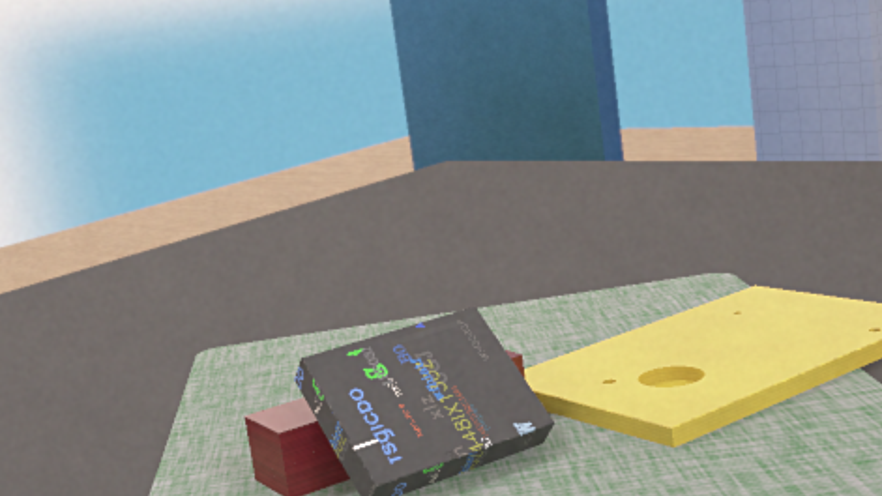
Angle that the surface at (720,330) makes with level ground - 0°
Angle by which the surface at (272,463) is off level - 90°
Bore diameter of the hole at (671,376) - 3.2 centimetres
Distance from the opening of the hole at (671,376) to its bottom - 0.7 centimetres
